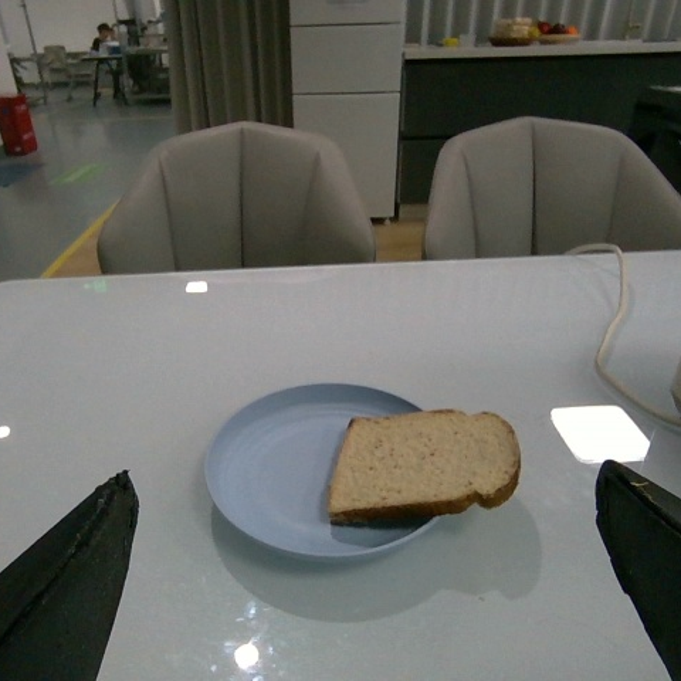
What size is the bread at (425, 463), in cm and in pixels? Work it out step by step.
True size ~ 13.7 cm
Endpoints: (333, 472), (519, 455)
Size in the image = sqrt((519 - 333)**2 + (472 - 455)**2) = 187 px
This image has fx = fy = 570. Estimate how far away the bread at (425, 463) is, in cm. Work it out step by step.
Depth = focal length * true size / size in the image = 570 * 13.7 / 187 = 41.8 cm
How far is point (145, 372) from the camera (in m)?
0.616
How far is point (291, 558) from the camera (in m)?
0.391
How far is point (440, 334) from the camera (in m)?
0.666
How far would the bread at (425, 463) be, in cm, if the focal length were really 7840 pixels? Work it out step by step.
Depth = focal length * true size / size in the image = 7840 * 13.7 / 187 = 574.4 cm
